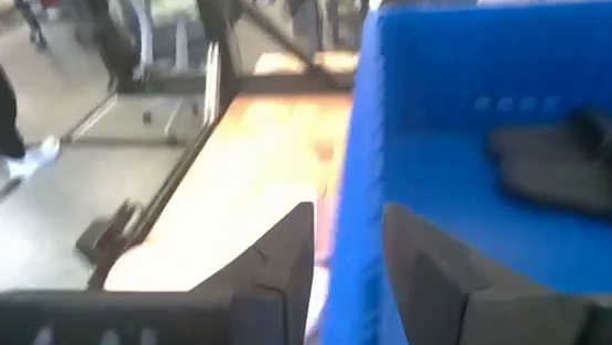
From the camera's viewpoint, the closer of point (308, 189) and point (275, 230) is point (275, 230).
A string stretched from point (252, 219) to point (457, 39) would measure 0.36m.
The range from the camera to point (422, 160) is 0.52m.
